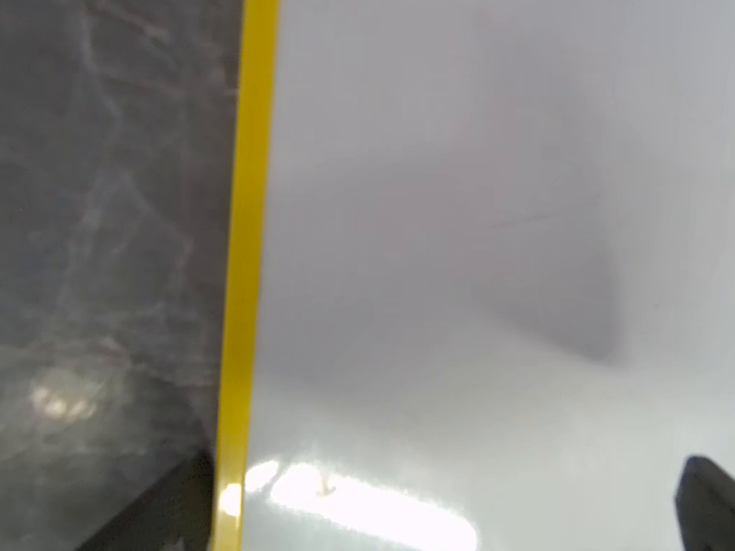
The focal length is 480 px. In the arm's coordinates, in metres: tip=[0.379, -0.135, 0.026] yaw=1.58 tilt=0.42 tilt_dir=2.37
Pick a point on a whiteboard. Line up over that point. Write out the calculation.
Whiteboard: at (627, 132)
Going straight down, the gripper lands at: (413, 449)
Error right in the picture ≈ 0.048 m
Error up in the picture ≈ 0.065 m
Picture right, in the arm's axes = (cos(yaw), sin(yaw)) = (cos(1.58), sin(1.58)) = (-0.009, 1.000)
Picture up, in the arm's axes = (-sin(yaw), cos(yaw)) = (-1.000, -0.009)
Move = error right × picture right + error up × picture up = 0.048 × (-0.009, 1.000) + 0.065 × (-1.000, -0.009) = (-0.065, 0.047) m
Goal = tip + move = (0.379, -0.135) + (-0.065, 0.047) = (0.314, -0.088) m
Distance to move = √((-0.065)² + 0.047²) = 0.080 m
Lined up before moving (within 0.02 m)? 0.080 ≥ 0.02, so no
